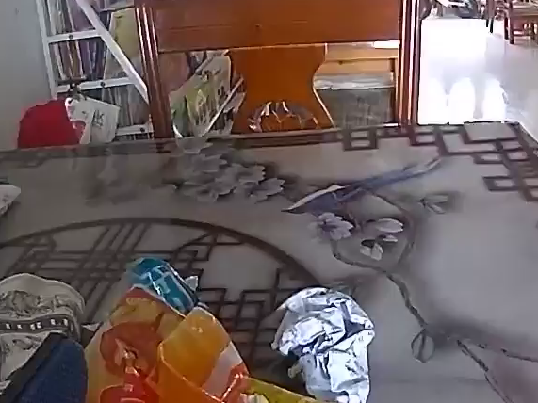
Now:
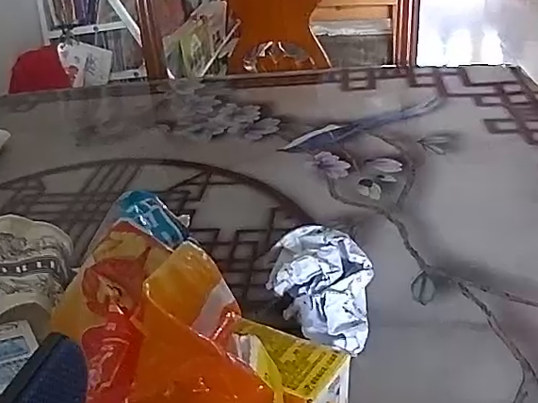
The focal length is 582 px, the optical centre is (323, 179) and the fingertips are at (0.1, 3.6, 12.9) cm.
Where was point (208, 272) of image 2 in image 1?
[218, 336]
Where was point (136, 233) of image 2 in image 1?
[149, 299]
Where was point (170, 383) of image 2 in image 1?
out of view
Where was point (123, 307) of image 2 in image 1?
[139, 369]
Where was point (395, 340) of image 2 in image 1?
[395, 396]
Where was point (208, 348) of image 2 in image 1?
out of view
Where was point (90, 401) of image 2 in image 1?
out of view
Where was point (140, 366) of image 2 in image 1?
out of view
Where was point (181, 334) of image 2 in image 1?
[193, 395]
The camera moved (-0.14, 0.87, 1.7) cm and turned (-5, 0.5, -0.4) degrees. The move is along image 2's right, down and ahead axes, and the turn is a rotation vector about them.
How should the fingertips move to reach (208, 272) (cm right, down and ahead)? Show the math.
In image 1: (218, 336)
Lens distortion: too large to triangulate
Depth ~ 23.2 cm
Right of the camera = (x - centre x) * depth / focal length = (208 - 323) * 23.2 / 582 = -4.6 cm
Down from the camera = (y - centre y) * depth / focal length = (272 - 179) * 23.2 / 582 = 3.7 cm
From the fingertips = (right, down, depth) - fingertips = (-4.6, 3.7, 23.2) - (0.1, 3.6, 12.9) = (-4.7, 0.1, 10.3) cm
Between the fingers? no
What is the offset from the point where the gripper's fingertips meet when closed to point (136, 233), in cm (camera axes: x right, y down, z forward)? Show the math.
In image 1: (149, 299)
Lens distortion: too large to triangulate
Depth ~ 23.1 cm
Right of the camera ~ -7.7 cm
Down from the camera ~ 2.2 cm
From the fingertips = (right, down, depth) - fingertips = (-7.7, 2.2, 23.1) - (0.1, 3.6, 12.9) = (-7.8, -1.4, 10.2) cm
Between the fingers? no
